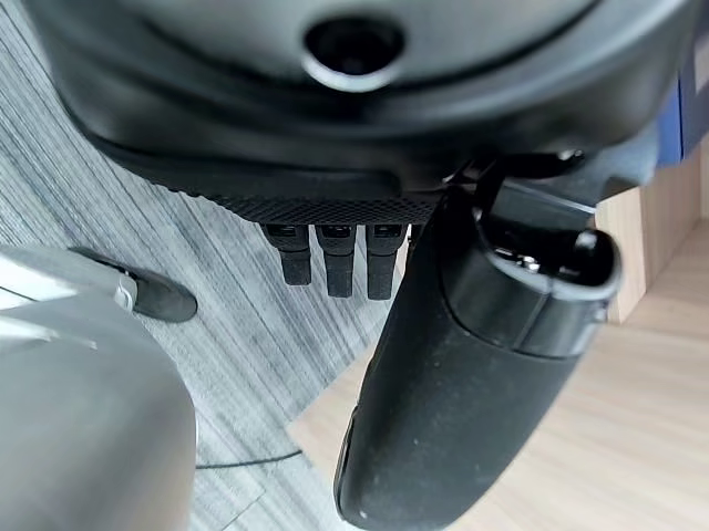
[request] Tell me the distance between the camera and the surface at <93, 210>. (Unit: millimetres) Digits only.
[reply] 460
[request] Depth estimate for the surface at <476, 466>, please. (Unit: millimetres) Digits only.
[reply] 64
[request] depth of the surface at <80, 431>
(Unit: millimetres) Digits only.
[reply] 141
[request] From where the camera sits, does the surface at <127, 160> lie nearer than the surface at <10, 110>? Yes or no?
[reply] yes
[request] What's the distance from my viewpoint to the surface at <343, 455>, in millimetres? Digits only.
[reply] 84
[request] Give me the depth of the surface at <433, 76>. (Unit: millimetres) Digits only.
[reply] 44
[request] Using depth, how far is the surface at <343, 455> from the surface at <93, 210>, in millimetres? Digits only.
[reply] 546
